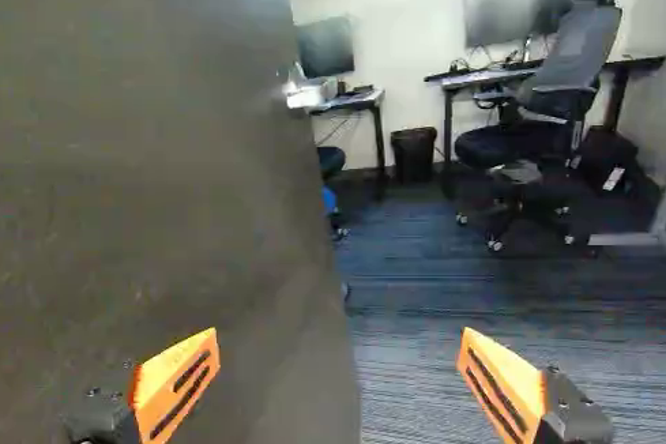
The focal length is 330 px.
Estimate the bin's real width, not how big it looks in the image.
1.0 ft
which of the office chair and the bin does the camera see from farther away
The bin
